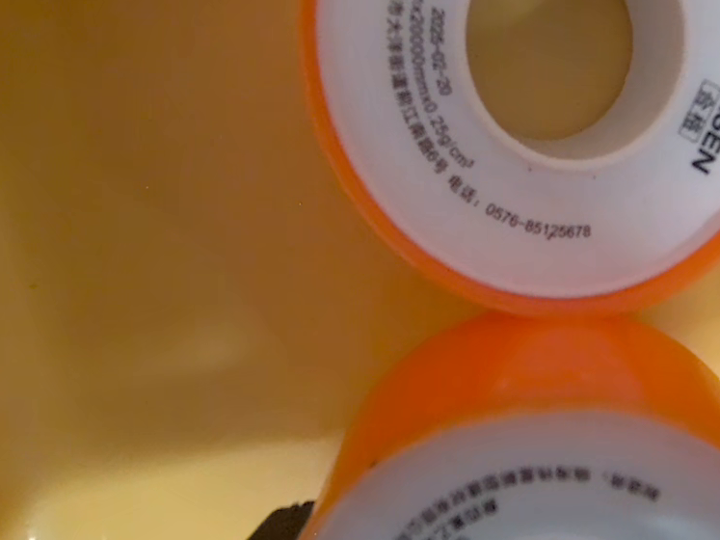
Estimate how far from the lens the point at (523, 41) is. roughly 9.8 centimeters
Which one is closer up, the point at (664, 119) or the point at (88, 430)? the point at (664, 119)
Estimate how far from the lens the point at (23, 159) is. roughly 10.9 centimeters
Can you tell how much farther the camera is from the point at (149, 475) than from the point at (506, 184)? roughly 3.8 centimeters
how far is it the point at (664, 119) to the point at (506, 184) roughly 2.4 centimeters
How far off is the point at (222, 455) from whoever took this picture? roughly 12.1 centimeters
